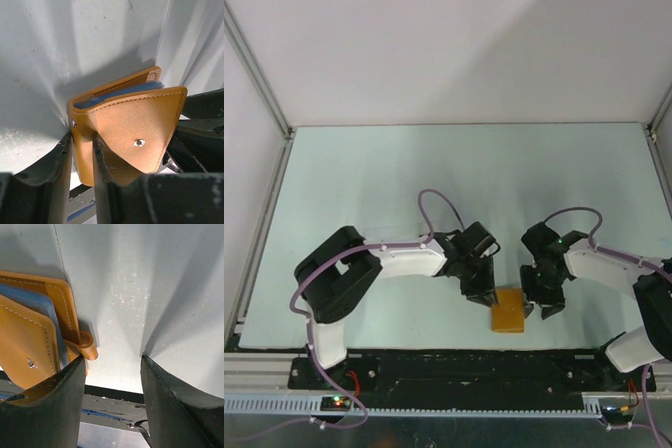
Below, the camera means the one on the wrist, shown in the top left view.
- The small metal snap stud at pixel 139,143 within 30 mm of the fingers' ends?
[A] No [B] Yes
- [A] No
